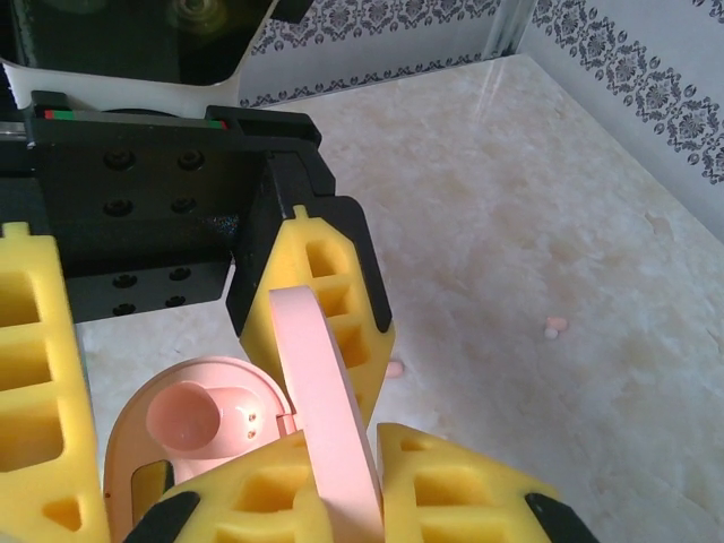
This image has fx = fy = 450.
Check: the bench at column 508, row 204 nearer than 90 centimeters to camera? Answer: Yep.
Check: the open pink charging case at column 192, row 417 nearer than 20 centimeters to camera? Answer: Yep.
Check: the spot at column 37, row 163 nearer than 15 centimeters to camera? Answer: Yep.
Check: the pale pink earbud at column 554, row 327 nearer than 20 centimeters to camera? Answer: Nope.
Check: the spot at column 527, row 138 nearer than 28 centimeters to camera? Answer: Nope.
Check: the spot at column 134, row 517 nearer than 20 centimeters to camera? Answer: Yep.
